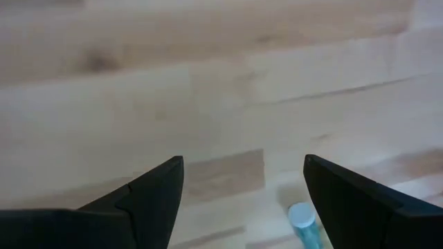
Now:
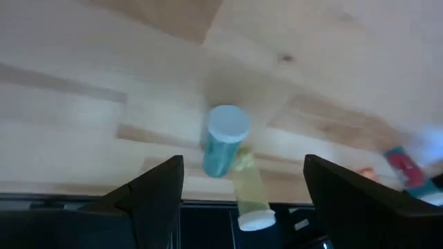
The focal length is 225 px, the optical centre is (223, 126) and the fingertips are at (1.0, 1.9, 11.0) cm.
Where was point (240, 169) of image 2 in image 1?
[326, 240]
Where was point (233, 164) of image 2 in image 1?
[321, 238]
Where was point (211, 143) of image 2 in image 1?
[298, 231]
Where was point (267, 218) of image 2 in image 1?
out of view
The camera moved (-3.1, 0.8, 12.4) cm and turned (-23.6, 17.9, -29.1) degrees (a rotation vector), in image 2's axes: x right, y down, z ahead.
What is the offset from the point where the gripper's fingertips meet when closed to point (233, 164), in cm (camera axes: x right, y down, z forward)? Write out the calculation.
Match in image 1: (321, 238)
Lens distortion: small
With the camera's turn undone = (321, 238) rotated by (23.6, -17.9, 29.1) degrees = (207, 148)
Shift in x = 207 - 233 = -26 px
Pixels from centre = 207 - 223 = -16 px
Depth = (focal length * move right - pixels from centre * move ahead) / shift = (225 * (-3.1) - (-16) * 12.4) / (-26) = (-697.5 - (-198.4)) / (-26) = -499.1 / (-26) = 19.2 cm
Right of the camera = (x - centre x) * depth / focal length = (233 - 223) * 19.2 / 225 = 0.9 cm
Down from the camera = (y - centre y) * depth / focal length = (164 - 126) * 19.2 / 225 = 3.2 cm
Offset = (right, down, depth) - fingertips = (0.9, 3.2, 19.2) - (1.0, 1.9, 11.0) = (-0.1, 1.3, 8.2) cm
Between the fingers? no
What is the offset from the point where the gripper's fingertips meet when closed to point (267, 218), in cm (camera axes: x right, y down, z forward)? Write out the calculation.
Match in image 1: out of view, so can't triangulate
Depth ≈ 16.0 cm
Right of the camera = (x - centre x) * depth / focal length = (267 - 223) * 16.0 / 225 = 3.1 cm
Down from the camera = (y - centre y) * depth / focal length = (218 - 126) * 16.0 / 225 = 6.5 cm
Offset = (right, down, depth) - fingertips = (3.1, 6.5, 16.0) - (1.0, 1.9, 11.0) = (2.1, 4.6, 5.0) cm
Between the fingers? no
